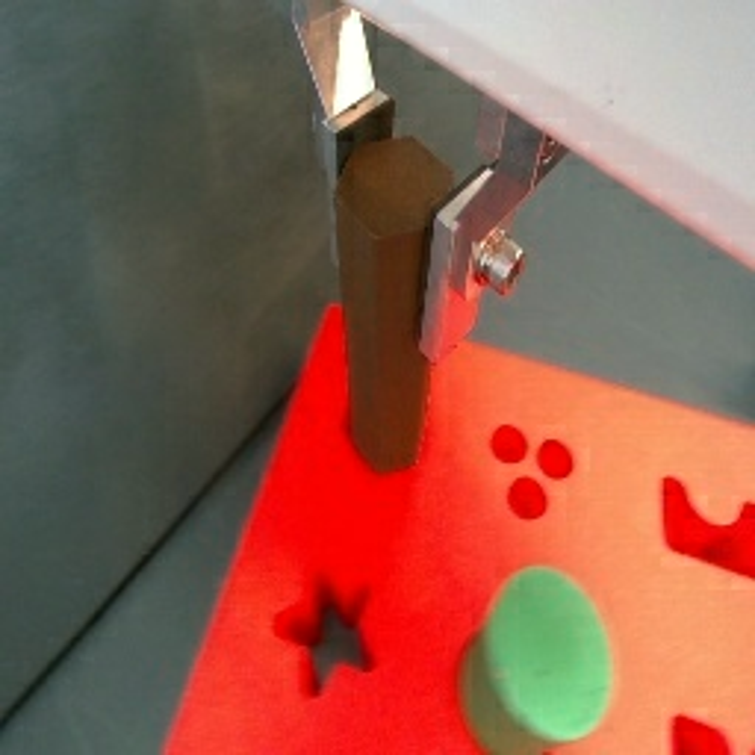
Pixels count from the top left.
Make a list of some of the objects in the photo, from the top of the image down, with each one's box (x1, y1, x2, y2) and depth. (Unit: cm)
1. red board with holes: [165, 310, 755, 755]; 18.1 cm
2. green cylinder: [460, 566, 613, 755]; 11.6 cm

